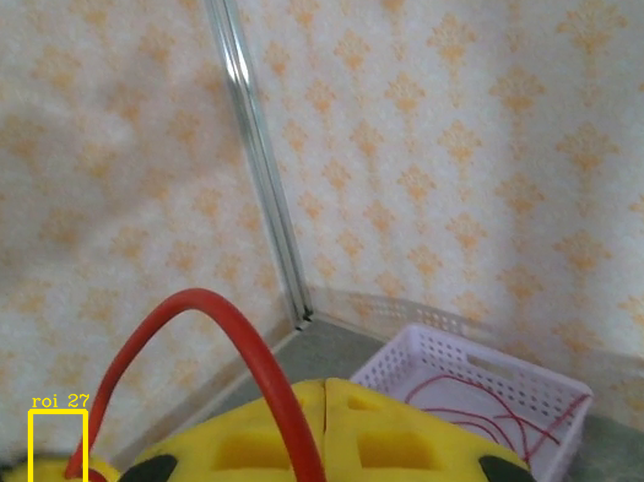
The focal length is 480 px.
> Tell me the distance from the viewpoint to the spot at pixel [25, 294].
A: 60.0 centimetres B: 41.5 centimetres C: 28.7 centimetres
A: 60.0 centimetres
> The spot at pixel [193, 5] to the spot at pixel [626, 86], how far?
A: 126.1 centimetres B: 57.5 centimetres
B: 57.5 centimetres
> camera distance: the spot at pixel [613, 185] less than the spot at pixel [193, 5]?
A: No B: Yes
B: Yes
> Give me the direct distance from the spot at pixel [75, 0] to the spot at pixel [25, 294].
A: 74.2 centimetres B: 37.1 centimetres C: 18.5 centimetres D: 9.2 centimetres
B: 37.1 centimetres
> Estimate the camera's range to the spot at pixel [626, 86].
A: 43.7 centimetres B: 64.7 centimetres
A: 43.7 centimetres
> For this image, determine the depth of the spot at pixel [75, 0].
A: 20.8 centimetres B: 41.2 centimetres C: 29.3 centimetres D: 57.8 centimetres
D: 57.8 centimetres
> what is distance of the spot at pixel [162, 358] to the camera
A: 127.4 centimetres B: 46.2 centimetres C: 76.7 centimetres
C: 76.7 centimetres
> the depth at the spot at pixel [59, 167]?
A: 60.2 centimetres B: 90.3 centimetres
A: 60.2 centimetres
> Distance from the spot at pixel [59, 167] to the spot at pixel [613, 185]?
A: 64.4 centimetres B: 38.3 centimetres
A: 64.4 centimetres
